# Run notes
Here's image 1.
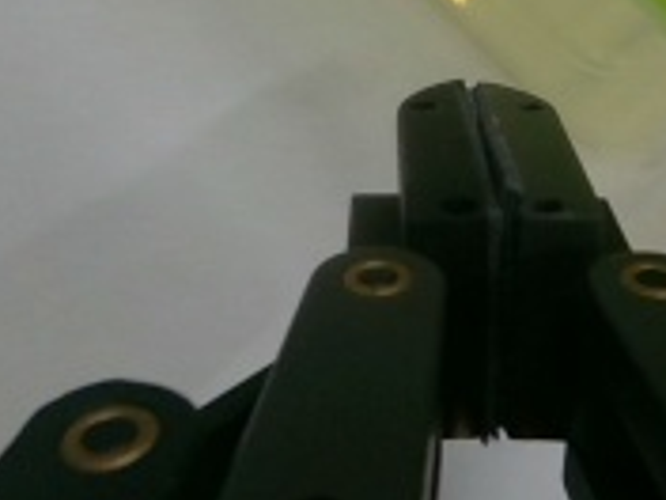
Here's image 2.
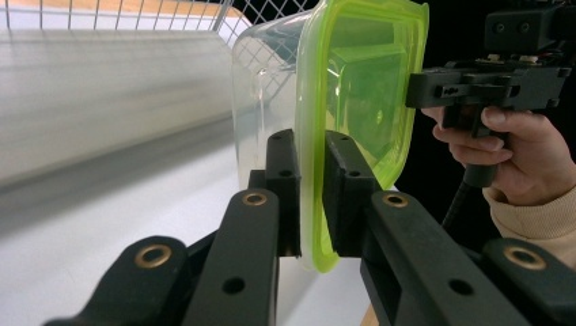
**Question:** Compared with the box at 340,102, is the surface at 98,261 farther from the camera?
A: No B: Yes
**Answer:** B: Yes

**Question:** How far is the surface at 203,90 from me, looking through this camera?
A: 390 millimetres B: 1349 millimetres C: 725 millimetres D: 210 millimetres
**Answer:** A: 390 millimetres

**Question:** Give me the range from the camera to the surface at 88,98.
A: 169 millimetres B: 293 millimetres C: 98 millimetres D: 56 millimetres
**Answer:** B: 293 millimetres

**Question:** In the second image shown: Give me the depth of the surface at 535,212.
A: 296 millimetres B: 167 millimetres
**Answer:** A: 296 millimetres

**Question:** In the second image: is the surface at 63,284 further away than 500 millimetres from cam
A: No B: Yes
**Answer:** A: No

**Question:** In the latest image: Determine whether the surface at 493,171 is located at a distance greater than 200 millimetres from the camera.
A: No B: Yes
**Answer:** B: Yes

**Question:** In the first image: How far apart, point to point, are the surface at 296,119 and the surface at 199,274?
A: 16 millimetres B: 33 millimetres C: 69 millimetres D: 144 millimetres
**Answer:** B: 33 millimetres

